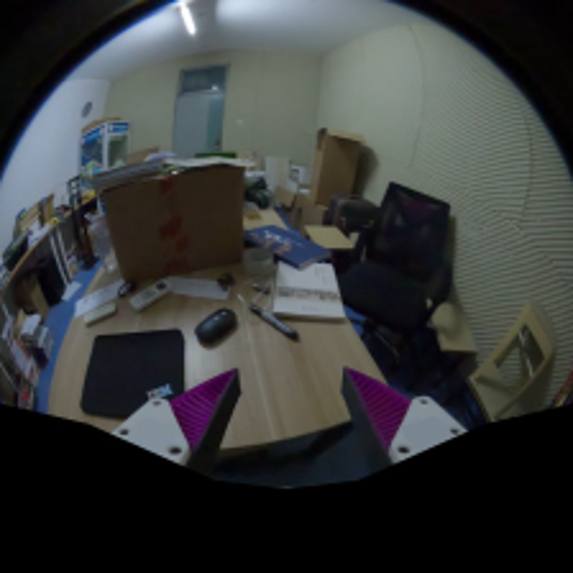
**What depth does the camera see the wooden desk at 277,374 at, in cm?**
Roughly 40.0 cm

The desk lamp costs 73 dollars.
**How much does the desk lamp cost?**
73 dollars

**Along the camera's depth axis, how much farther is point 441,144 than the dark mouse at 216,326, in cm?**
Roughly 55.5 cm

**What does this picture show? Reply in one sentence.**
It shows a cluttered office with a wooden desk, seen from a camera above a gripper with two purple-lined fingers.

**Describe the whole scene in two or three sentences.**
A light wooden desk in a cluttered office holds a cardboard box, a computer mouse, a black mousepad, books and other small items. A black office chair stands to the right of the desk, near a textured pale wall. Shelves and piles of things line the left side, and a door is visible at the back of the room.

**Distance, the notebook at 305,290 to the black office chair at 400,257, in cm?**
Roughly 97.3 cm

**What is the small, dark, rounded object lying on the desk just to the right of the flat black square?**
It is a computer mouse.

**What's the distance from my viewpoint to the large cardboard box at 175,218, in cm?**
Roughly 53.0 cm

